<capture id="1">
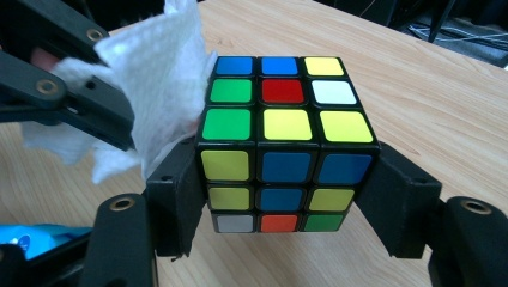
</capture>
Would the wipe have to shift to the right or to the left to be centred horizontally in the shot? right
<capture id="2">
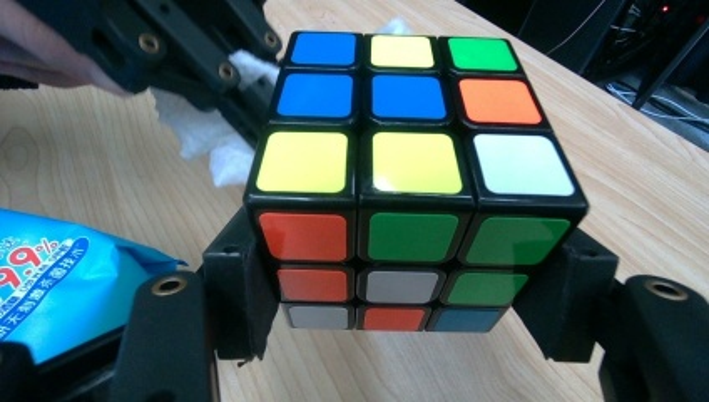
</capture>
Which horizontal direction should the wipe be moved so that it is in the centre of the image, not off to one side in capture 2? right
